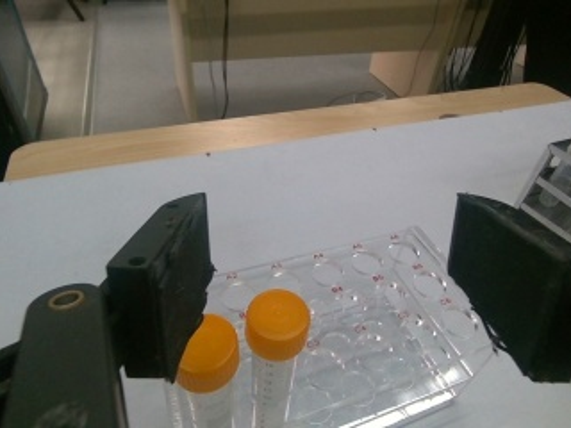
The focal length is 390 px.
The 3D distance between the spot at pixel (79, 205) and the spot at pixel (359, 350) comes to 273 millimetres.
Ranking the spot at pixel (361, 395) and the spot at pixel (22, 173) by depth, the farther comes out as the spot at pixel (22, 173).
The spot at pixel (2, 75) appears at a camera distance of 1212 millimetres.
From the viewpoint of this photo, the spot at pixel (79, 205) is 334 millimetres away.
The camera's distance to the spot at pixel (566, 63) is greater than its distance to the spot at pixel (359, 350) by 1075 millimetres.
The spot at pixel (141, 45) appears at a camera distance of 2581 millimetres.
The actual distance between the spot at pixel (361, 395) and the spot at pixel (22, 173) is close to 395 millimetres.
